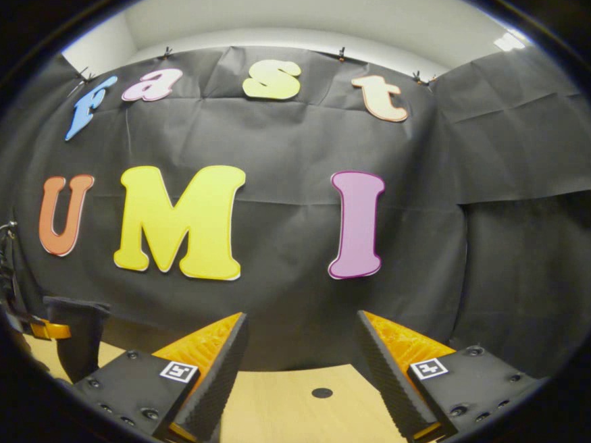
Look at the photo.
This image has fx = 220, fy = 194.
The vector from the surface at column 298, row 202 to the surface at column 167, row 242 has a length of 14.2 in.
From the lens, the surface at column 271, row 246 is about 21.0 in away.
The surface at column 280, row 242 sits 21.2 in from the camera.
Of the surface at column 224, row 362 and the surface at column 298, row 202, the one sitting further away is the surface at column 298, row 202.
In camera coordinates, the surface at column 211, row 263 has a depth of 19.4 in.
